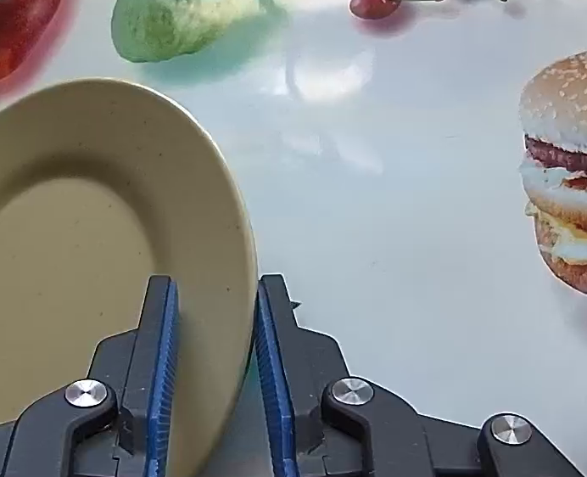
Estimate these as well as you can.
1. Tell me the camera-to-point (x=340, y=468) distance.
About 2.9 inches from the camera.
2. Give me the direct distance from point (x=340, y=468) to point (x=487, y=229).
~3.4 inches
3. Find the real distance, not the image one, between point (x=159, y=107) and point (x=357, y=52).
I'd say 2.8 inches.
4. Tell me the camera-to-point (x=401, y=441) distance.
Roughly 2.9 inches from the viewpoint.
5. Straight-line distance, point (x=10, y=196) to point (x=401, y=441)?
Straight line: 6.0 inches.
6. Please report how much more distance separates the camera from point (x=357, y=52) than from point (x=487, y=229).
Approximately 1.2 inches.
